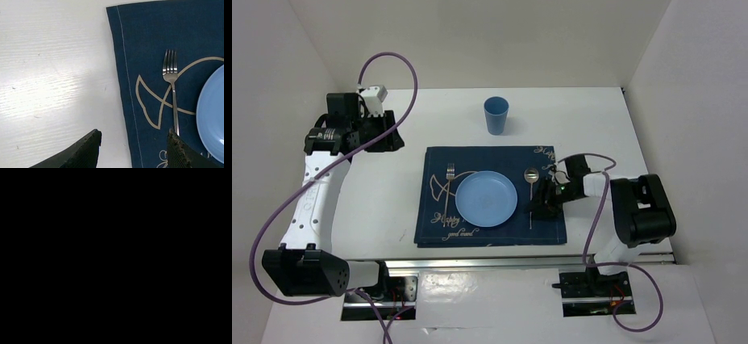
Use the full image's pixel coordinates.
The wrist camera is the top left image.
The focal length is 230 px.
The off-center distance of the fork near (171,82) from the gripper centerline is 6 centimetres to the right.
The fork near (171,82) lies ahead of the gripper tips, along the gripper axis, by 21 centimetres.
